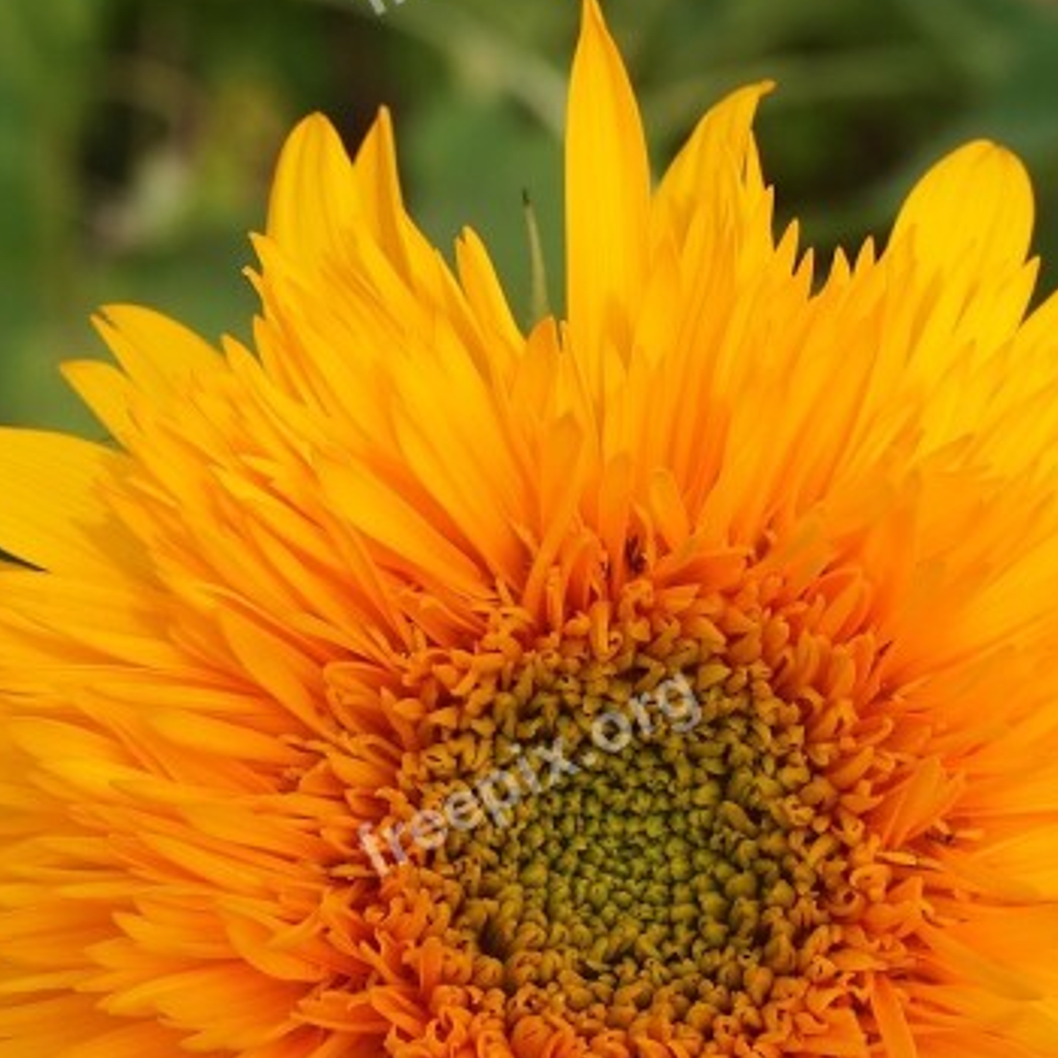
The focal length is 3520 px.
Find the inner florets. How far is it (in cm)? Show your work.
Pixel: (615, 863)
Edge pixels: (385, 996), (844, 730)
Span in pixels = sqrt((844 - 385)^2 + (996 - 730)^2) = 531 px
Real span ≈ 4.3 cm
Depth = focal length * real span / span in pixels = 3520 * 4.3 / 531 = 28.5 cm
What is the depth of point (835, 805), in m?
0.281
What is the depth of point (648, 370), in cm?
26.4
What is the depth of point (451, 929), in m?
0.281
